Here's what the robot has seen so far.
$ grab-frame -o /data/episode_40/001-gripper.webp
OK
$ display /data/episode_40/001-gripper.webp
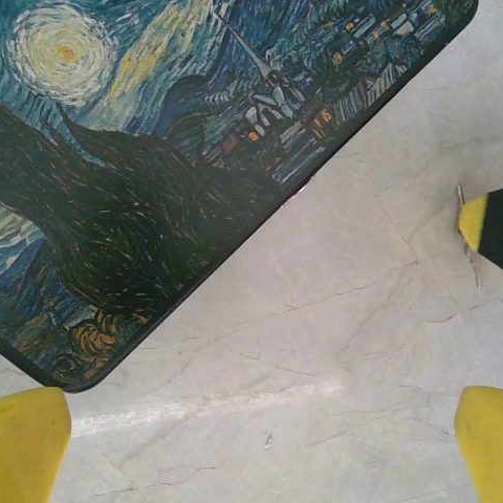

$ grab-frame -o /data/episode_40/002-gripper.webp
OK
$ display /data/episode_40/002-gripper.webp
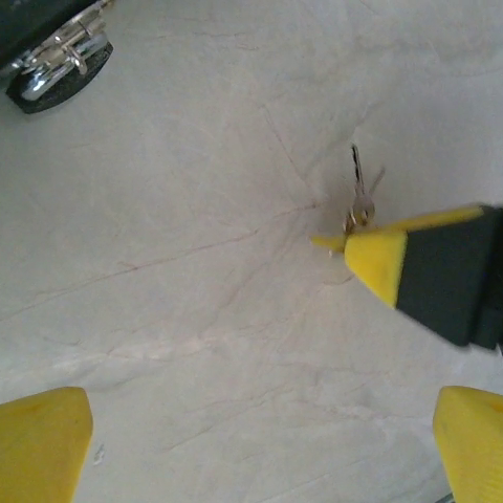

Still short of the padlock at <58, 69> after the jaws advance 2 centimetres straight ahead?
Yep.
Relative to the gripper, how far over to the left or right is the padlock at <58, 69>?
4.8 centimetres to the left, roughly.
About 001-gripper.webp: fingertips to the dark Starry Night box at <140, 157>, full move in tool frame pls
4.3 centimetres to the left, 3.9 centimetres up and 7.8 centimetres forward to get there.
